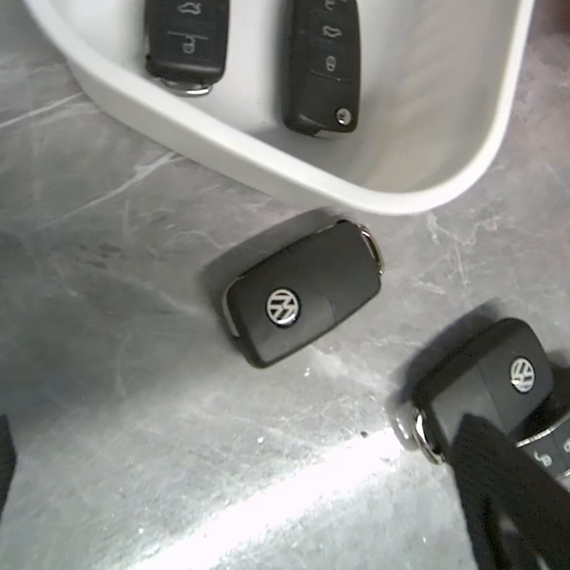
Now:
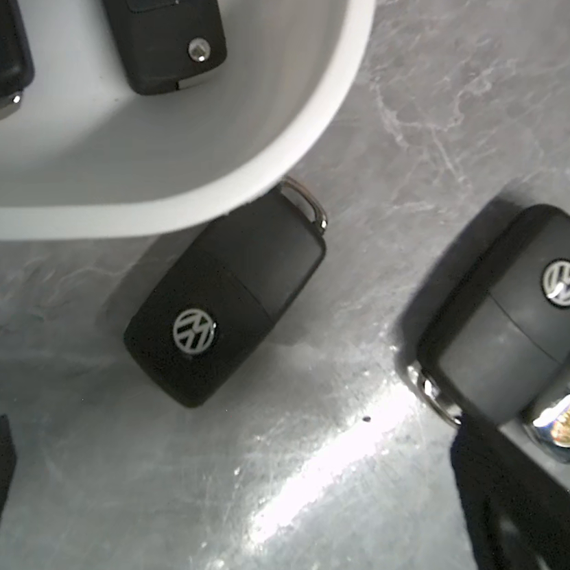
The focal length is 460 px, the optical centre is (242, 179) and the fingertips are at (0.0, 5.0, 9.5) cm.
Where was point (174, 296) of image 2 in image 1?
[274, 276]
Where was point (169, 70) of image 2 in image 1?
[319, 119]
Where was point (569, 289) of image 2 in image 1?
[525, 380]
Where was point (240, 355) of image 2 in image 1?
[305, 340]
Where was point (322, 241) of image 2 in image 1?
[379, 281]
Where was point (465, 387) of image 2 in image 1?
[447, 426]
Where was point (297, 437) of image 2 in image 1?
[311, 429]
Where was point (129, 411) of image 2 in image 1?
[195, 357]
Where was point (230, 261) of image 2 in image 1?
[317, 268]
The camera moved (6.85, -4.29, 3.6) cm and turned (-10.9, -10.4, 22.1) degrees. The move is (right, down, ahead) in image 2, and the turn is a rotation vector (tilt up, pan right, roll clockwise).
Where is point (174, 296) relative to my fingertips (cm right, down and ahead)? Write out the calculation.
Same point in image 1: (274, 276)
Lens distortion: small
Corrected for the turn = (274, 276) rotated by (10.9, 10.4, -22.1) degrees = (375, 155)
Shift in x = 375 - 174 = 201 px
Pixels from centre = 375 - 242 = 133 px
Depth = (focal length * move right - pixels from centre * move ahead) / shift = (460 * 6.85 - 133 * 3.6) / 201 = (3151 - 478.8) / 201 = 2672.2 / 201 = 13.3 cm
Right of the camera ~ -1.9 cm
Down from the camera ~ 3.2 cm
From the fingertips = (right, down, depth) - fingertips = (-1.9, 3.2, 13.3) - (0.0, 5.0, 9.5) = (-1.9, -1.8, 3.8) cm
Between the fingers? no
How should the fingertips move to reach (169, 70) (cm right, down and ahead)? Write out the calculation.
Same point in image 1: (319, 119)
Lens distortion: small
Corrected for the turn = (319, 119) rotated by (10.9, 10.4, -22.1) degrees = (364, -21)
Shift in x = 364 - 169 = 195 px
Pixels from centre = 364 - 242 = 122 px
Depth = (focal length * move right - pixels from centre * move ahead) / shift = (460 * 6.85 - 122 * 3.6) / 195 = (3151 - 439.2) / 195 = 2711.8 / 195 = 13.9 cm
Right of the camera ~ -2.2 cm
Down from the camera ~ -3.1 cm
From the fingertips = (right, down, depth) - fingertips = (-2.2, -3.1, 13.9) - (0.0, 5.0, 9.5) = (-2.2, -8.1, 4.4) cm
Between the fingers? no
